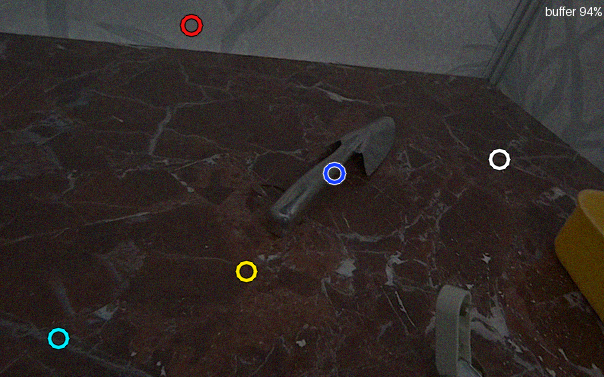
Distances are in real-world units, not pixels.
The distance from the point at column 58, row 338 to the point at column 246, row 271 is 12 centimetres.
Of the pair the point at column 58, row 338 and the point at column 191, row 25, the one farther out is the point at column 191, row 25.
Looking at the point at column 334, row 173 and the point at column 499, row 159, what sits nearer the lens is the point at column 334, row 173.
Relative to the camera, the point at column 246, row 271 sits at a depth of 30 centimetres.
